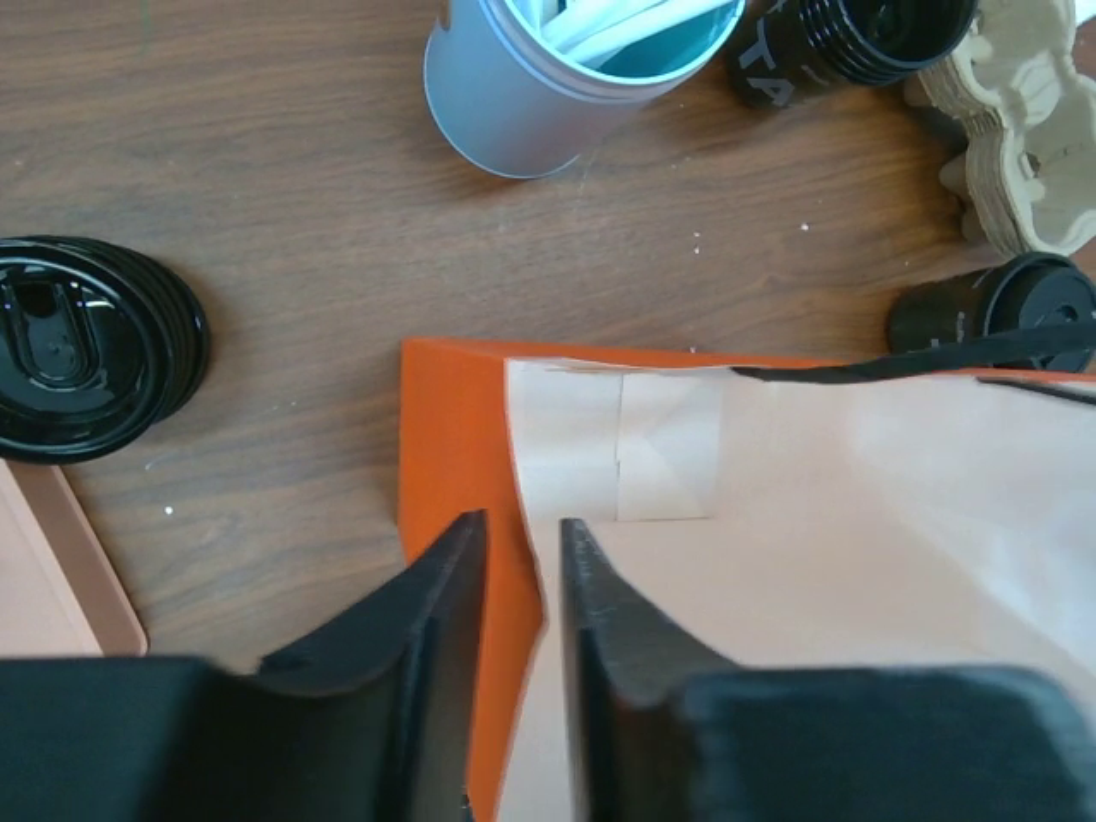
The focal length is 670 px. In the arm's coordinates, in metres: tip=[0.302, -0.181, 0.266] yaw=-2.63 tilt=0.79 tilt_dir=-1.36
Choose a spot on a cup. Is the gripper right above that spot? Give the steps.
Cup: pixel (797, 50)
Spot straight below the gripper: (415, 419)
Error right in the picture ≈ 0.192 m
Error up in the picture ≈ 0.199 m
Picture right, in the arm's axes = (cos(yaw), sin(yaw)) = (cos(-2.63), sin(-2.63)) = (-0.872, -0.490)
Picture up, in the arm's axes = (-sin(yaw), cos(yaw)) = (0.490, -0.872)
Move = error right * picture right + error up * picture up = 0.192 * (-0.872, -0.490) + 0.199 * (0.490, -0.872) = (-0.070, -0.268) m
Goal = tip + move = (0.302, -0.181) + (-0.070, -0.268) = (0.232, -0.449) m
Length of the move = sqrt((-0.070)^2 + (-0.268)^2) = 0.277 m
Lined up (within 0.02 m)? 0.277 >= 0.02, so no
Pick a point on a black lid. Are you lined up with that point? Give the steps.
Black lid: pixel (105, 334)
Spot straight below the gripper: (415, 419)
Error right in the picture ≈ -0.133 m
Error up in the picture ≈ 0.046 m
Picture right, in the arm's axes = (cos(yaw), sin(yaw)) = (cos(-2.63), sin(-2.63)) = (-0.872, -0.490)
Picture up, in the arm's axes = (-sin(yaw), cos(yaw)) = (0.490, -0.872)
Move = error right * picture right + error up * picture up = -0.133 * (-0.872, -0.490) + 0.046 * (0.490, -0.872) = (0.139, 0.025) m
Goal = tip + move = (0.302, -0.181) + (0.139, 0.025) = (0.441, -0.156) m
Length of the move = sqrt(0.139^2 + 0.025^2) = 0.141 m
Lined up (within 0.02 m)? 0.141 >= 0.02, so no
